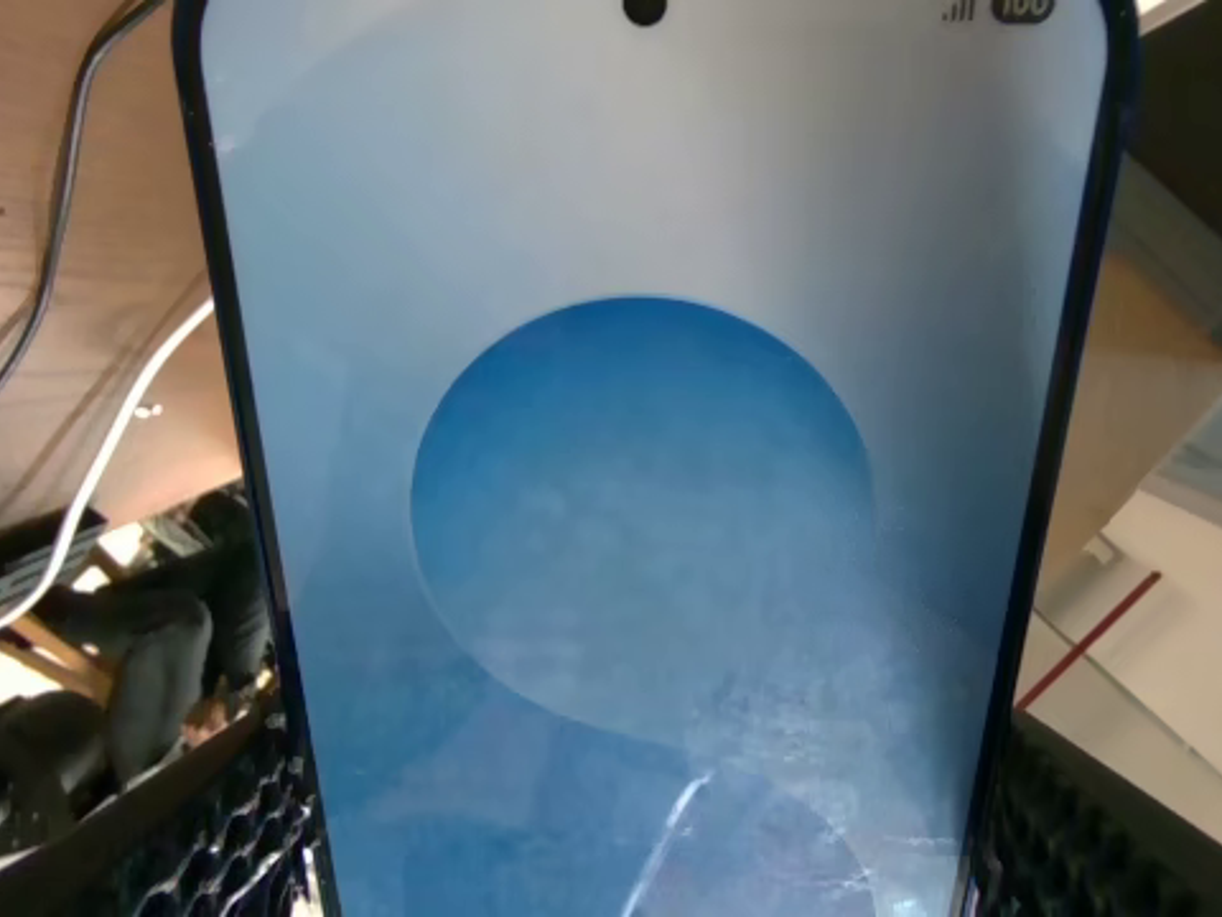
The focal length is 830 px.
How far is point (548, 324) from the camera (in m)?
0.075
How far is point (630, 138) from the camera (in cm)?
7.0
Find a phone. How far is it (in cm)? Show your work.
Position in the image: (655, 253)
Endpoints: (245, 458), (1057, 458)
Span in the image = 1057 - 245 = 812 px
True span: about 7.6 cm
Depth = focal length * true span / span in the image = 830 * 7.6 / 812 = 7.8 cm
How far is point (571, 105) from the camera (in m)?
0.068
